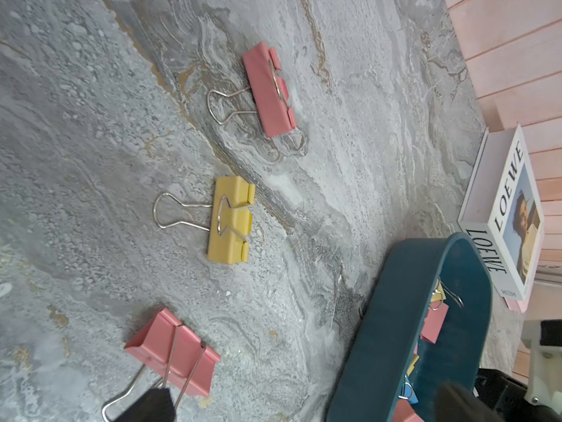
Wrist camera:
Side of the pink clip near (148, 346) with respect to the end effector: left or right?
left
Is the dark teal storage box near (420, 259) beyond where the jaws end up after a 100 millimeters advance along their pointing direction?
yes
Tell me if the dark teal storage box is further right than the fingers.
yes
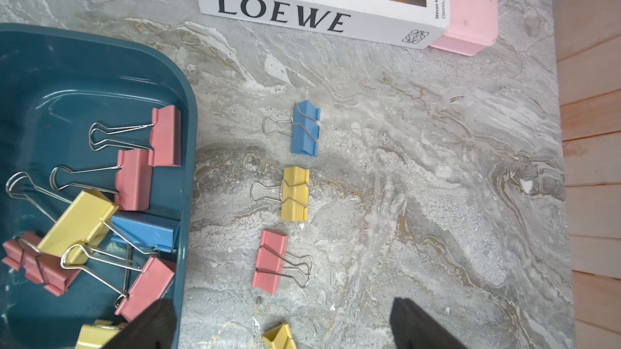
Side of the pink clip near (167, 134) with respect to the end effector: left or right?
left
Is the yellow clip near (79, 224) beyond where the jaws end up after a 47 millimeters advance along their pointing direction?
yes
Tell me if the yellow clip near (79, 224) is further right than the fingers.
no
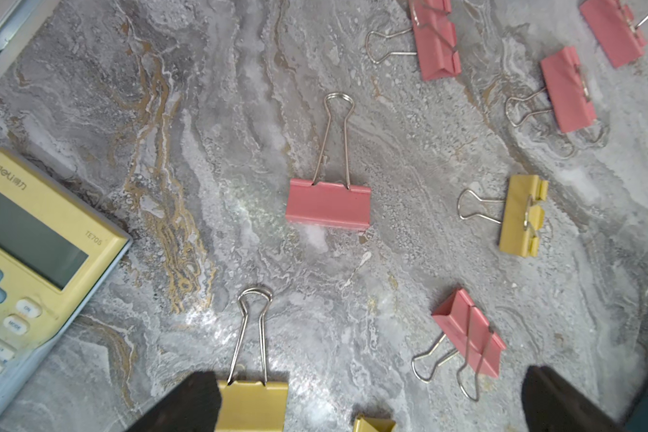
Side of the pink binder clip near (322, 204) with respect to the end effector: left or right?
left
Is the pink binder clip near (322, 204) beyond where the jaws end up after a 63 millimeters advance along their pointing direction?
yes
Tell me if the yellow binder clip near (254, 401) is further right than the fingers.
no
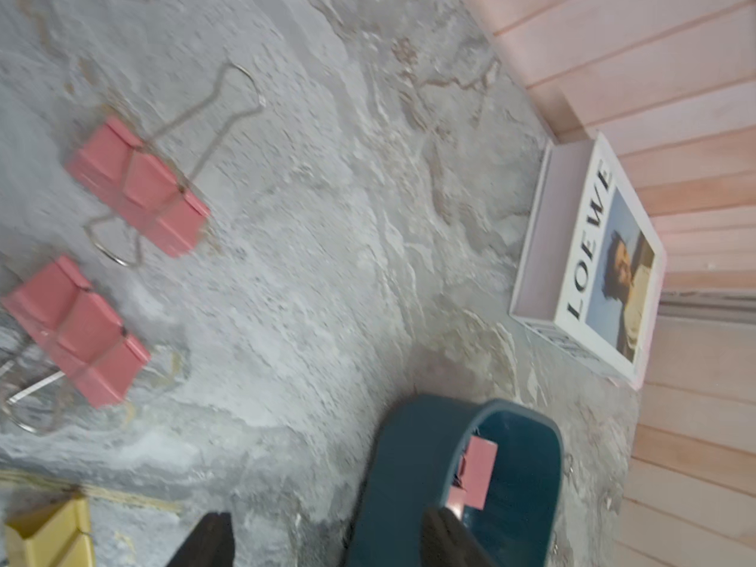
Side of the dark teal storage box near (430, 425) with respect to the end effector: left or right?
right
Is the dark teal storage box beyond where the jaws end up after a 73 millimeters advance along their pointing direction?
yes
Tell me if the pink binder clip near (72, 323) is further right than the fingers.
no
